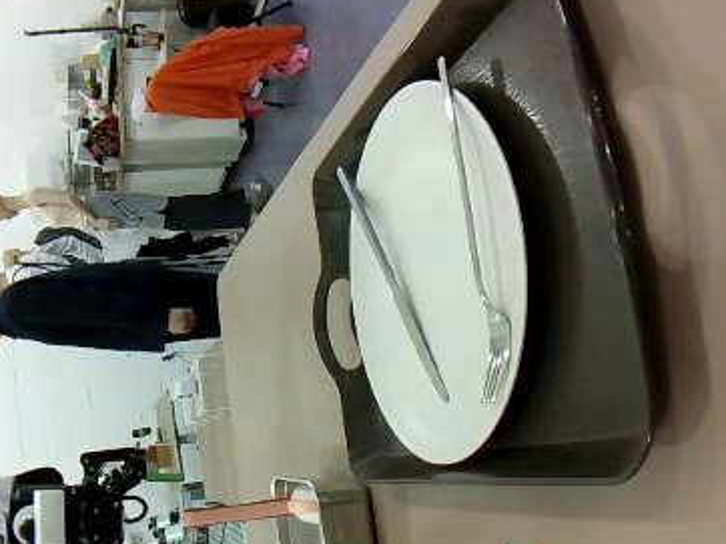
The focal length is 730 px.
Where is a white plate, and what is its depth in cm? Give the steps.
Position in the image: (408, 179)
Endpoints: (426, 81), (450, 461)
Apparent span = sqrt((450 - 426)^2 + (461 - 81)^2) = 381 px
Actual span ≈ 25.4 cm
Depth = focal length * actual span / apparent span = 730 * 25.4 / 381 = 48.7 cm
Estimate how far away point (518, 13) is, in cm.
37.0
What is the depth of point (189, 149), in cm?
412.9
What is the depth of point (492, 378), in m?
0.428
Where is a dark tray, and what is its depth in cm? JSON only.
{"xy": [576, 422], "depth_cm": 37.5}
